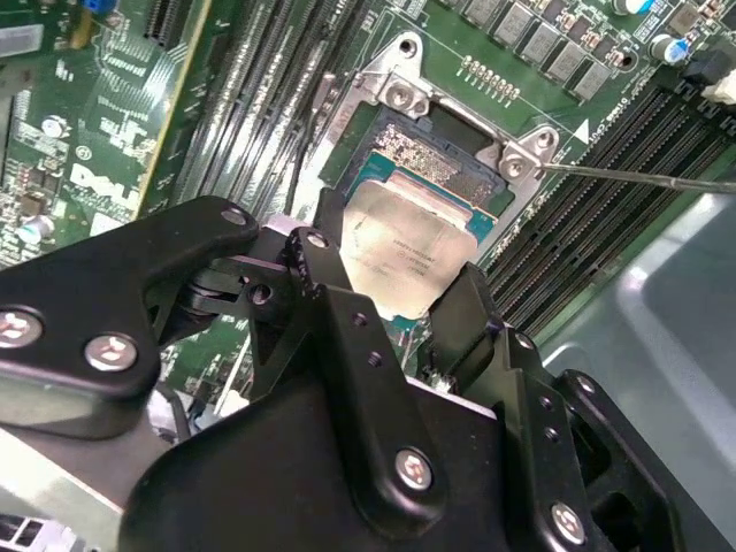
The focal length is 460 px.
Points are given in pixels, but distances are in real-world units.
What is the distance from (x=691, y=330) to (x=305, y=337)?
0.133 metres

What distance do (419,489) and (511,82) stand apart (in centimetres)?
13.2

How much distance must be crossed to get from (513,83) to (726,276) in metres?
0.095

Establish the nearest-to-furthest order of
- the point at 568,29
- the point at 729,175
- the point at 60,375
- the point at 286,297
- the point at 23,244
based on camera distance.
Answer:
the point at 60,375 < the point at 286,297 < the point at 568,29 < the point at 729,175 < the point at 23,244

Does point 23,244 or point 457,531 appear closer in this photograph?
point 457,531

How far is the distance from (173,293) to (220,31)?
0.265ft

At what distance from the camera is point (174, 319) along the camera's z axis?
0.323 feet

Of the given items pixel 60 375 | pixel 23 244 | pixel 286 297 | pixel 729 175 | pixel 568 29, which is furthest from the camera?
pixel 23 244

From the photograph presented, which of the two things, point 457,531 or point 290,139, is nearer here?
point 457,531

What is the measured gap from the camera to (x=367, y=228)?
14.4 cm

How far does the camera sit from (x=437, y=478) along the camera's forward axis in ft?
0.210

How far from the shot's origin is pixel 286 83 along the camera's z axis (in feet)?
0.486

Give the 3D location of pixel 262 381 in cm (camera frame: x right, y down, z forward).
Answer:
(-2.3, 2.4, 10.2)

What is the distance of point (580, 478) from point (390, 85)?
0.393 ft

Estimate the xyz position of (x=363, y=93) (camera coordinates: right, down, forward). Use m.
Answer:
(-0.001, -0.059, 0.149)

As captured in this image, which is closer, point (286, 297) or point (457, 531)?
point (457, 531)

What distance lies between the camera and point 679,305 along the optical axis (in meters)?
0.159

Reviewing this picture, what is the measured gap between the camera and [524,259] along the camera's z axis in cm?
18.2

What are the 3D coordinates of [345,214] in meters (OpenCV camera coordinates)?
(-0.006, -0.018, 0.142)

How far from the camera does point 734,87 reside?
13.0 centimetres

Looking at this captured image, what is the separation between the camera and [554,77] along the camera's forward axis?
0.470ft

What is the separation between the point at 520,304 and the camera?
0.630ft

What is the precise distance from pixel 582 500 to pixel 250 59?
0.479 ft
